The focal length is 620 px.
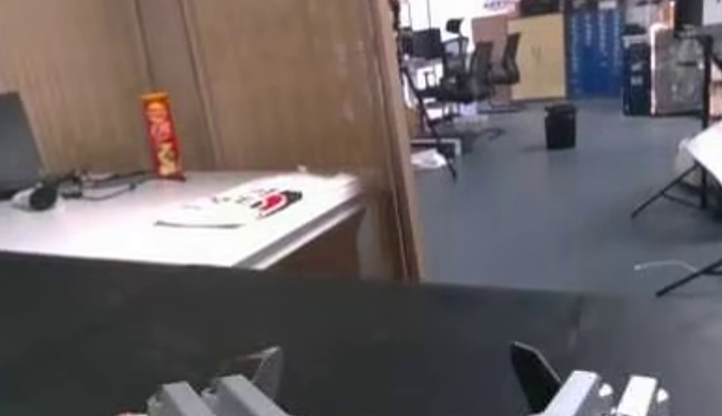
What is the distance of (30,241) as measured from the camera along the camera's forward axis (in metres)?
1.096

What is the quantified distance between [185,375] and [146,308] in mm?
188

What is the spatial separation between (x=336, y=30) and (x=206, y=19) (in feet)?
1.134

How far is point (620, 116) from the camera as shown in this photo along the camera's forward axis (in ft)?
19.720

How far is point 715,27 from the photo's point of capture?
2.617m

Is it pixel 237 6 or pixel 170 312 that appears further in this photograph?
pixel 237 6

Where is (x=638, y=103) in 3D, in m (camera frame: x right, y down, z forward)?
(2.827, -1.060, 6.196)

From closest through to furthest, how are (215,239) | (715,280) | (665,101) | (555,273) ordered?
(215,239) → (715,280) → (555,273) → (665,101)

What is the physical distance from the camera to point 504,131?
6041 millimetres

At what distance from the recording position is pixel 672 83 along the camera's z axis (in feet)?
18.653

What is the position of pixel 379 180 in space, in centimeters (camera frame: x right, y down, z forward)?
(4.0, -6.0, 132.3)

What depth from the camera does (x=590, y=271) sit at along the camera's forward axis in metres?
2.648

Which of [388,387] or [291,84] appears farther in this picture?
[291,84]

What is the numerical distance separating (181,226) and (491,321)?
64.9 centimetres

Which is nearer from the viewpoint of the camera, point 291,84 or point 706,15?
point 291,84

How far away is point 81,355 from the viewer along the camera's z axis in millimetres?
614

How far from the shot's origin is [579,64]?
269.93 inches

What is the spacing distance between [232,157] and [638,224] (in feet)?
7.451

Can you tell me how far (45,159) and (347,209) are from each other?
136.1cm

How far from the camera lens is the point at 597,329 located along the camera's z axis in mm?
524

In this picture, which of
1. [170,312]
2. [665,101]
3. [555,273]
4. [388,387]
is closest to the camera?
[388,387]

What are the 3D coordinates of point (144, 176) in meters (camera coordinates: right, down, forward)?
(-0.554, -0.081, 1.579)

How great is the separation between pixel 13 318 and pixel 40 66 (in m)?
1.536
